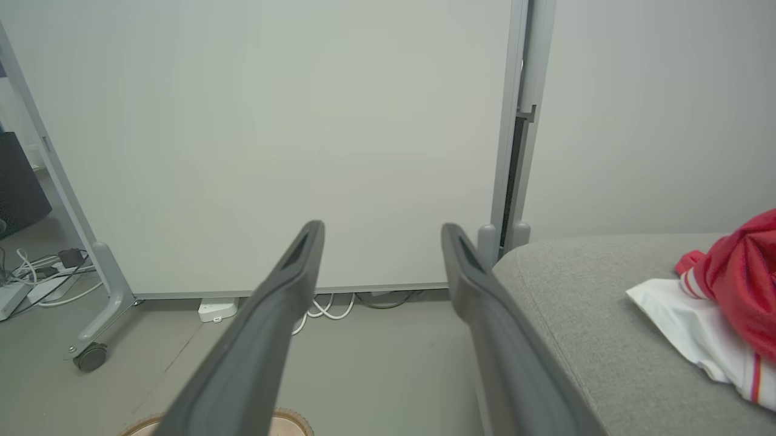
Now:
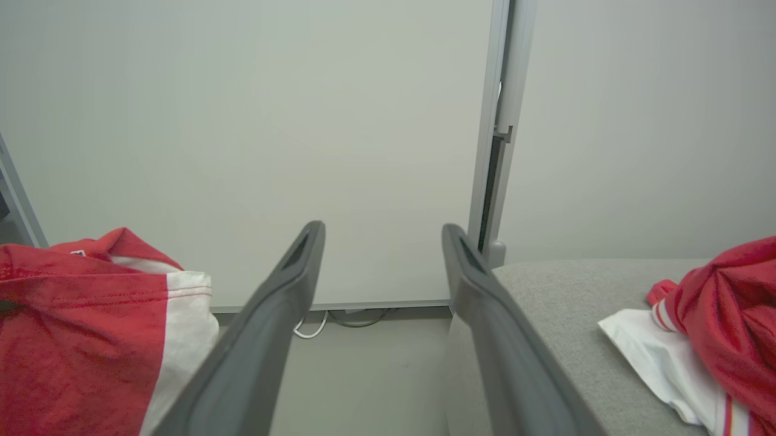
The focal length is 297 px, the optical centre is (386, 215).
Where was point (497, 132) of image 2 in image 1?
[520, 112]
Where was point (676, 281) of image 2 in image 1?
[705, 251]
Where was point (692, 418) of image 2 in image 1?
[721, 376]
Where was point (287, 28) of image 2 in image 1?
[310, 18]
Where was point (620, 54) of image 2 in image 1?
[647, 26]
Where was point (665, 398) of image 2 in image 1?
[694, 359]
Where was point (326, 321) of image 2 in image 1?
[353, 303]
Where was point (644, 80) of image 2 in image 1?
[673, 52]
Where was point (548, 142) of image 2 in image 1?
[573, 120]
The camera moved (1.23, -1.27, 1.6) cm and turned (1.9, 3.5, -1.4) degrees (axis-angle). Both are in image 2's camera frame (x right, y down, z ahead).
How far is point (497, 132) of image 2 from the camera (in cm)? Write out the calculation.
Same point in image 1: (520, 112)
Lens distortion: small
With the camera's turn undone = (520, 112) rotated by (-1.9, -3.5, 1.4) degrees = (500, 128)
Shift in y = 128 - 132 = -4 px, too small to triangulate
Estimated depth ≈ 58.9 cm
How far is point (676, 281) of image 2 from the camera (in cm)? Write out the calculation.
Same point in image 1: (705, 251)
Lens distortion: too large to triangulate
Estimated depth ≈ 34.0 cm
